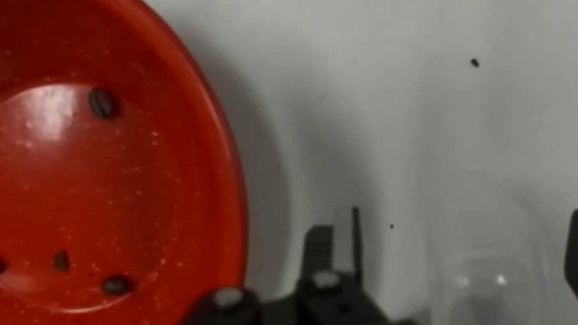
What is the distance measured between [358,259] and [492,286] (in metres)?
0.102

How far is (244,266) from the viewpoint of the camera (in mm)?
189

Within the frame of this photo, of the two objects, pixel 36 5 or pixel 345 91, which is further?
pixel 345 91

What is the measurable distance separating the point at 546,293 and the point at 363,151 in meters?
0.085

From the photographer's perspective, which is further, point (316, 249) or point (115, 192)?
point (115, 192)

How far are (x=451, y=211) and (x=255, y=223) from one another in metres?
0.074

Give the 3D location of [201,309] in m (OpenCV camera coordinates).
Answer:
(-0.016, 0.027, 0.114)

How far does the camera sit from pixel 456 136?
0.714 feet

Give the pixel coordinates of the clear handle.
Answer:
(493, 294)

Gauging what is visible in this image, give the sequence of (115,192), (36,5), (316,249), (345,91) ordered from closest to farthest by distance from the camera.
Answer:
(316,249) < (36,5) < (345,91) < (115,192)

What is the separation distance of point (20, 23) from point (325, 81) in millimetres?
104

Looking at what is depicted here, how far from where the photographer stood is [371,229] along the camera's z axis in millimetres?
227

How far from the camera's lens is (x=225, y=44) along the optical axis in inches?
9.08

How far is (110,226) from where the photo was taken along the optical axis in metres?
0.246

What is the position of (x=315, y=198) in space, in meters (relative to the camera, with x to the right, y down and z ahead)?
(0.010, 0.013, 0.230)

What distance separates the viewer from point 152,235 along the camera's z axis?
0.799 ft

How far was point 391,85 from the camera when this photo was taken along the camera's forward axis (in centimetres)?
22.0

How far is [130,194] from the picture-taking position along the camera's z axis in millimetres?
243
